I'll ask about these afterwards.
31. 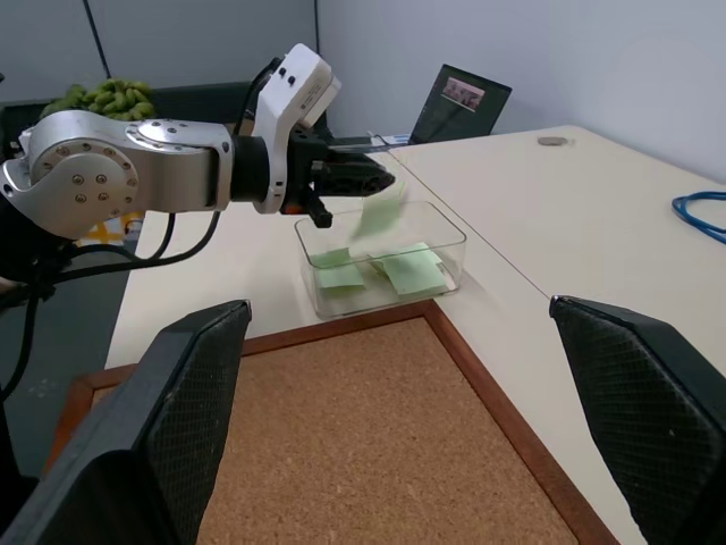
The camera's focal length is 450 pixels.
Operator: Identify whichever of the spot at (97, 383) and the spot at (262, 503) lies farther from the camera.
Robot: the spot at (97, 383)
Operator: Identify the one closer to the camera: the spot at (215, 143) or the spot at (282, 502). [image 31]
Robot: the spot at (282, 502)
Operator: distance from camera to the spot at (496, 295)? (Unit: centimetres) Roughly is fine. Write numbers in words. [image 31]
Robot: forty-two centimetres
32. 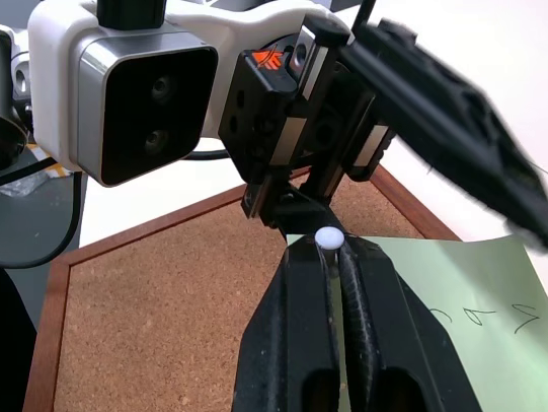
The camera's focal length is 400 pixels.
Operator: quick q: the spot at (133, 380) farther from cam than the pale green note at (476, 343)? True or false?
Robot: true
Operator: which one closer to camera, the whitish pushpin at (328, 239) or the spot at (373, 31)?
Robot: the whitish pushpin at (328, 239)
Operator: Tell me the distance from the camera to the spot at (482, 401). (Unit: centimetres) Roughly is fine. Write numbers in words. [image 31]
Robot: thirty centimetres
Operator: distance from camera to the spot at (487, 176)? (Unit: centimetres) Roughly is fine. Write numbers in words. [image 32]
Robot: eight centimetres
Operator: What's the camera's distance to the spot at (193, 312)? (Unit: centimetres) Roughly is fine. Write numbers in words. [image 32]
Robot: twenty-six centimetres
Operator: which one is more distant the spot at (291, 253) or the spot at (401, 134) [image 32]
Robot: the spot at (401, 134)
